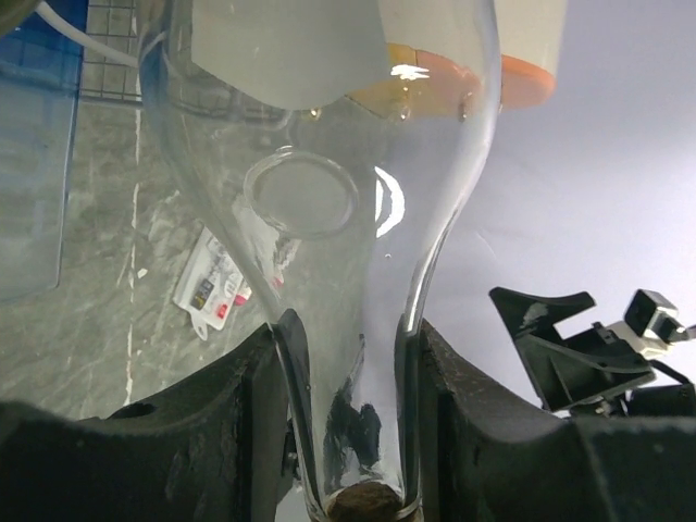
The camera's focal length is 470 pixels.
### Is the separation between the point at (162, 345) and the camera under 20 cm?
no

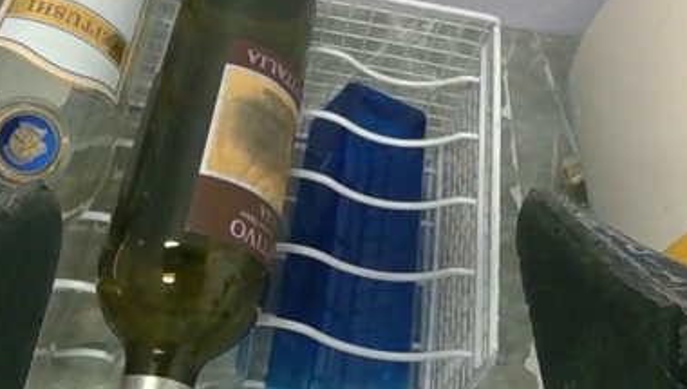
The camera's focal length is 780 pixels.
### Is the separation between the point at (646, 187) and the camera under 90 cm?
yes

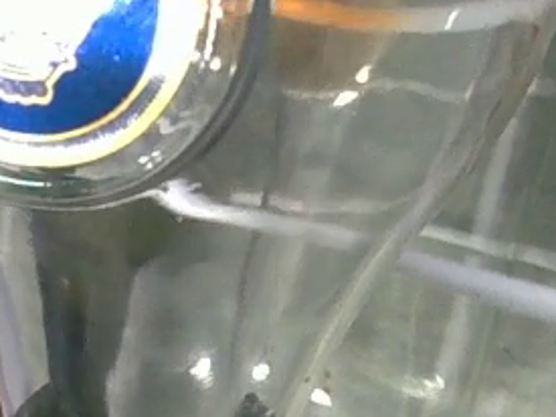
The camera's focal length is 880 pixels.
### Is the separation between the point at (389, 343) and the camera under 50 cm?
yes

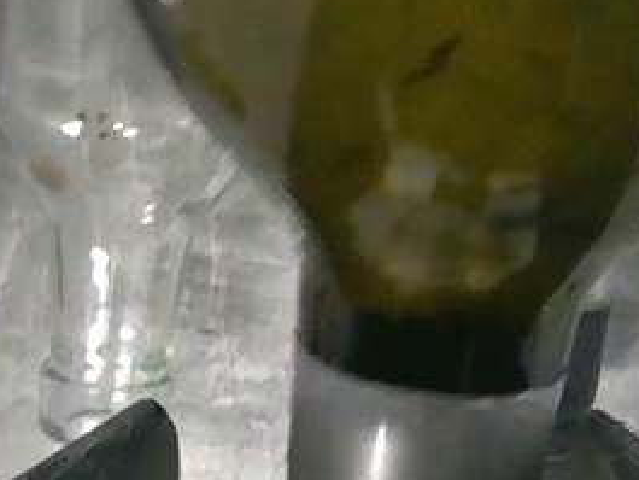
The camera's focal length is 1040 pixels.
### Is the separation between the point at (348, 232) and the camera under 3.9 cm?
no

